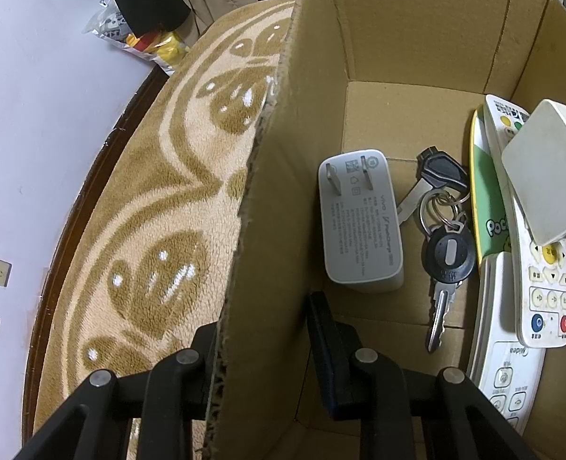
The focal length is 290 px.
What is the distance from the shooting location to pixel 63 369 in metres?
0.21

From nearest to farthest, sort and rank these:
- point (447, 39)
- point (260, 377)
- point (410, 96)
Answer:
1. point (260, 377)
2. point (447, 39)
3. point (410, 96)

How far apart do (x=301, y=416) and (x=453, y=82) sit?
0.784 feet

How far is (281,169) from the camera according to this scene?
0.274 ft

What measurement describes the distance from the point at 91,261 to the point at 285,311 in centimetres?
24.7

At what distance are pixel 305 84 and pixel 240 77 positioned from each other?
0.21m

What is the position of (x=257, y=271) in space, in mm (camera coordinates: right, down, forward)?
(-7, 11, 74)

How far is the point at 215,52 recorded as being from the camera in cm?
31.5

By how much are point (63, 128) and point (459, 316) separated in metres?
1.09

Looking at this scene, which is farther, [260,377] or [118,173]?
[118,173]

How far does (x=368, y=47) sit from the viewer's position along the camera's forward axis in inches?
6.36

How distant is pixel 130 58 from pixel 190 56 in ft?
2.61

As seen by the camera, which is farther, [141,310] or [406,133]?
[141,310]

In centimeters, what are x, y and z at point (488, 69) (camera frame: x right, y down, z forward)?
(14.4, -11.0, 14.1)

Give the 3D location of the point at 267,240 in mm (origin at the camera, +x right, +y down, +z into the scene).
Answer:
(-4, 3, 79)

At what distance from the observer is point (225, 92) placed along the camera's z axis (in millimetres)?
269

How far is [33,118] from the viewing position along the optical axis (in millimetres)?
610

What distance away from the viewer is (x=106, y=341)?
0.21 metres

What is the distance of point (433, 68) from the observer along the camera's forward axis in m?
0.16

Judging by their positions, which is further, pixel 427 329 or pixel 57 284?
pixel 57 284

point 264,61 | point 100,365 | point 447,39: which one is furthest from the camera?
point 264,61

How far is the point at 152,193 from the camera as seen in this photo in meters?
0.25

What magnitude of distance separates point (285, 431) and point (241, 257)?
0.11m
